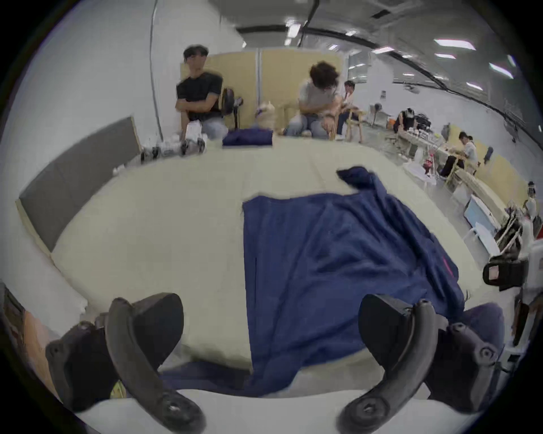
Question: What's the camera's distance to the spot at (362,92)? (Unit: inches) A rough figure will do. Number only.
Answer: 187

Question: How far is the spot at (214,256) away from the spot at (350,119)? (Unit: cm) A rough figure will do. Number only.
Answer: 346

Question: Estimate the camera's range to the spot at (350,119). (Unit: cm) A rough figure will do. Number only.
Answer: 256

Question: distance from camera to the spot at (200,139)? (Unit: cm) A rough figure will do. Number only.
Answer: 87

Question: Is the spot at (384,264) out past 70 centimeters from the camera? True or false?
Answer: False

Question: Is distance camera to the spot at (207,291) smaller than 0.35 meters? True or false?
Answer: True

